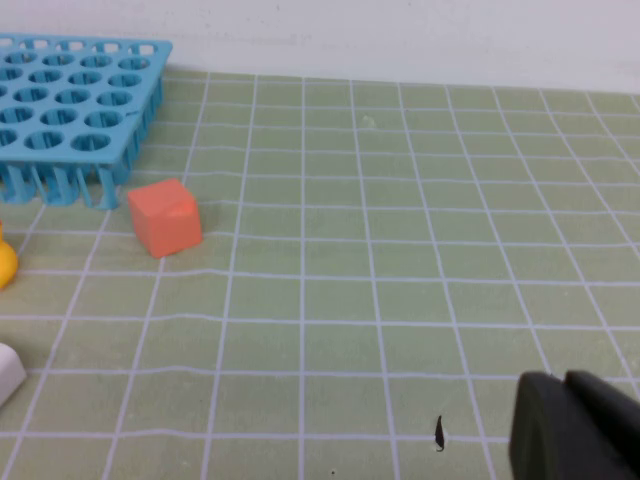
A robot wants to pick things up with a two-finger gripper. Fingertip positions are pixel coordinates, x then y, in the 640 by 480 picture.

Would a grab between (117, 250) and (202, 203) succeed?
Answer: Yes

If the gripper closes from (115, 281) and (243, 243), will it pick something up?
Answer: No

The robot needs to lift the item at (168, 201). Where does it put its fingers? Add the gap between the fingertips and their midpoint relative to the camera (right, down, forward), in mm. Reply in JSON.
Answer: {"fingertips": [[124, 243], [205, 216]], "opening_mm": 59, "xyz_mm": [-100, -12, 413]}

